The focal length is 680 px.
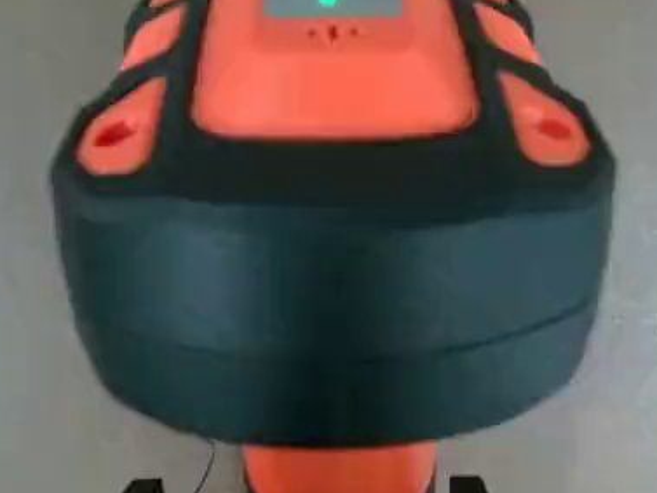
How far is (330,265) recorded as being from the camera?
0.210 feet

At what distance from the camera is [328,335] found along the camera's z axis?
0.217 ft

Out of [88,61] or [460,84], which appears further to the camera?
[88,61]

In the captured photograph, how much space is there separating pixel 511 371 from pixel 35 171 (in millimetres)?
124

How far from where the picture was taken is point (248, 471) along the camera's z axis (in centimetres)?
10.1

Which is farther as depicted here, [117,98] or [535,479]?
[535,479]

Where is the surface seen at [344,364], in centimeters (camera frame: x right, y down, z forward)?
(0.2, 1.2, 6.8)

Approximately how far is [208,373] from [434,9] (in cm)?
5.9

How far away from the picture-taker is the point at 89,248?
0.228 ft

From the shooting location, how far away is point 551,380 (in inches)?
2.98

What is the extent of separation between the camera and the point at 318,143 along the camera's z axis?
7.1cm

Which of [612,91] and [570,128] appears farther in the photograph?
[612,91]

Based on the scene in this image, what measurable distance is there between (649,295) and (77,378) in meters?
0.143

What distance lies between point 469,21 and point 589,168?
0.033m

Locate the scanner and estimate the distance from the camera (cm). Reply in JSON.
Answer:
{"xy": [331, 173], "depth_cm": 6.7}

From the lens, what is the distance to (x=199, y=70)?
0.274 ft

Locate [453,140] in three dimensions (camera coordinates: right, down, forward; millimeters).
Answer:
(13, -11, 71)

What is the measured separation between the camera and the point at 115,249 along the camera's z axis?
2.66 inches
